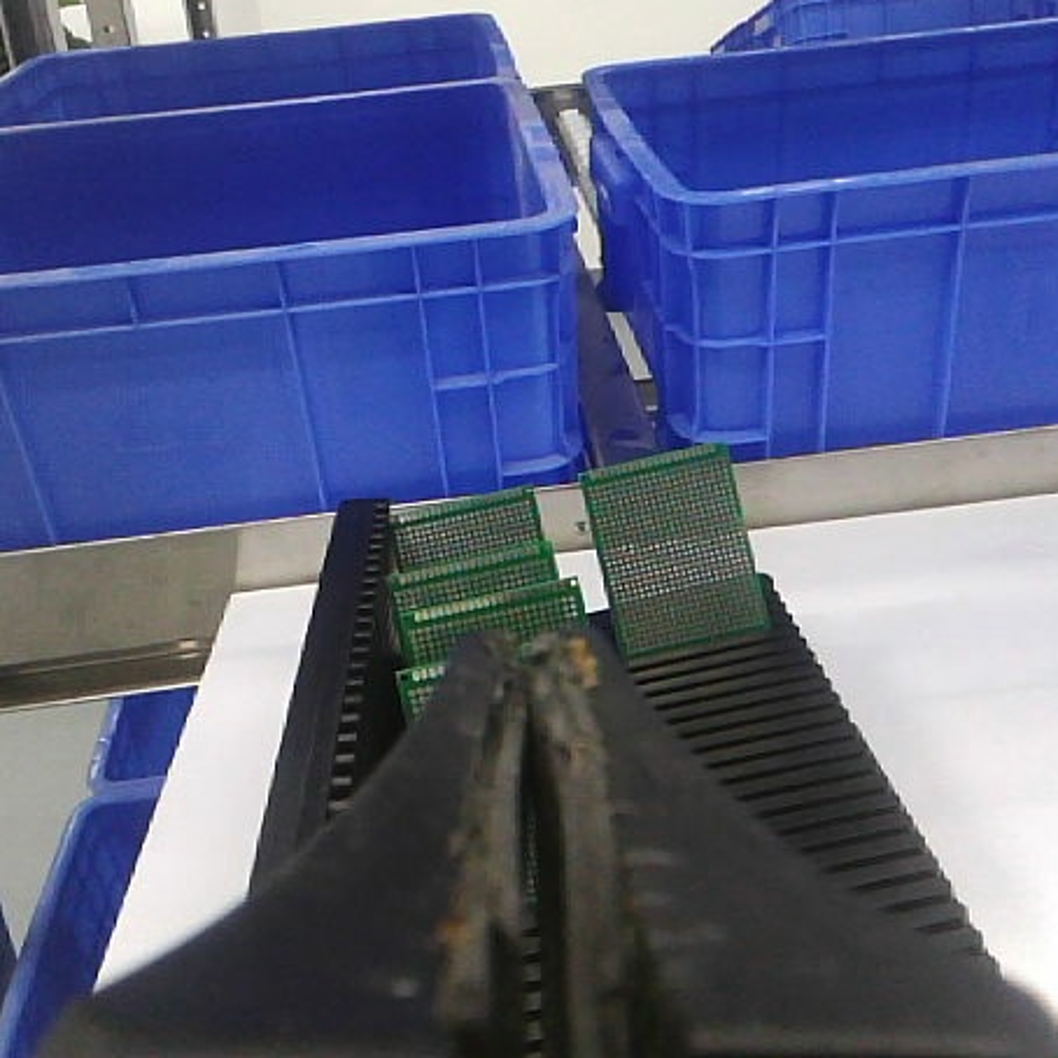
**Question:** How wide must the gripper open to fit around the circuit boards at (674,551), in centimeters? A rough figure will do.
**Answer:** 6 cm

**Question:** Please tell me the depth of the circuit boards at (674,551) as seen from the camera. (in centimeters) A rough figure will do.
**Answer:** 45 cm

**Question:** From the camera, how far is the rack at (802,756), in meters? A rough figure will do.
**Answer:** 0.37 m

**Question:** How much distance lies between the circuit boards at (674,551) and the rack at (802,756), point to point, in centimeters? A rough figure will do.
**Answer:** 10 cm

